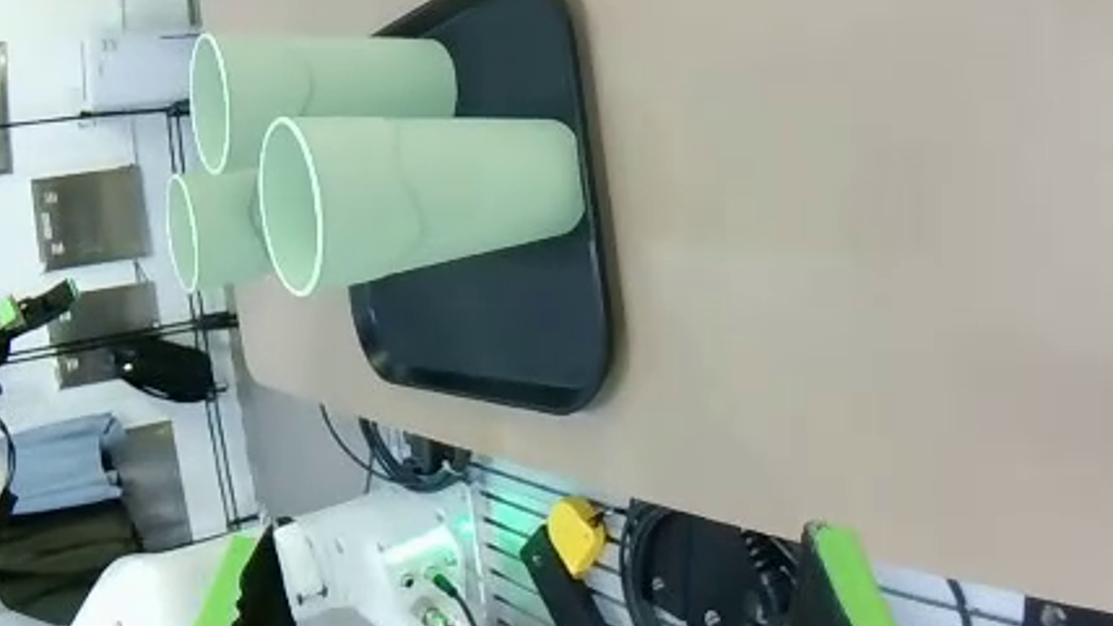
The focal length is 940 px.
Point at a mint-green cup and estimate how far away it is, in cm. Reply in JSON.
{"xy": [370, 196], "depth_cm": 42.2}
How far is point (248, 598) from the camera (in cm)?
12.2
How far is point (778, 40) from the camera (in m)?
0.381
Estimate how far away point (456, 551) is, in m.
0.987
